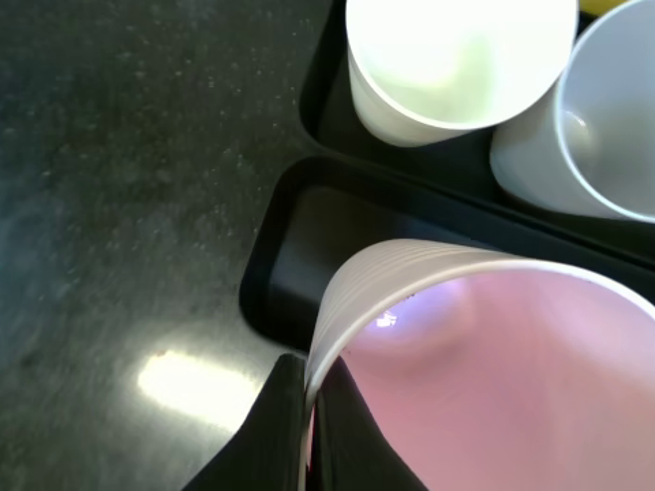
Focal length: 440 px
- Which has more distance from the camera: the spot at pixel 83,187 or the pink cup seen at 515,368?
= spot at pixel 83,187
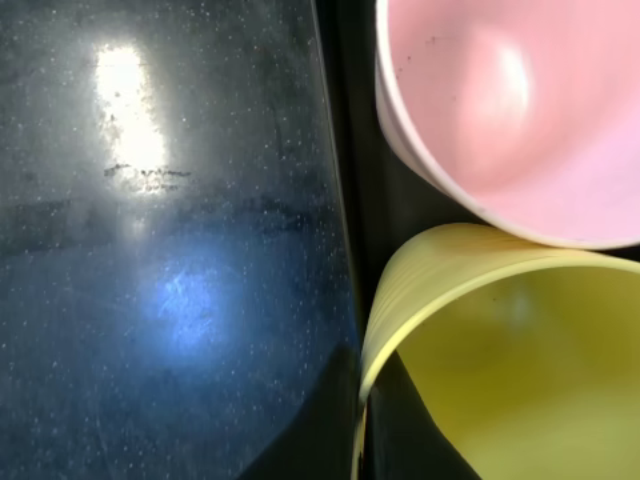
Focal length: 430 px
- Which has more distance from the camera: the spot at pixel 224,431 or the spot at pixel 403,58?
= spot at pixel 224,431
